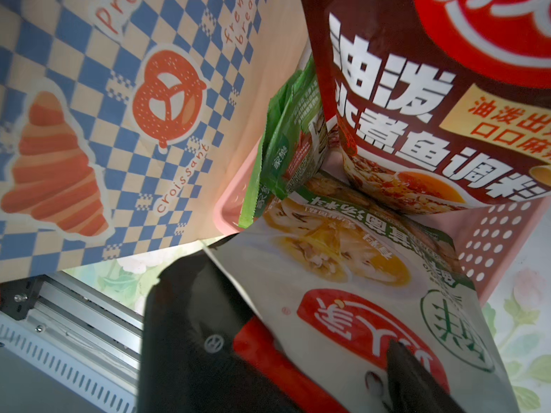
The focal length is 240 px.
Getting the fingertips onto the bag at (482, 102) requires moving 3 inches right, 3 inches up and 2 inches forward.
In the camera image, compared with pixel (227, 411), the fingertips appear higher.
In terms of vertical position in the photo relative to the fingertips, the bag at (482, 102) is further up.
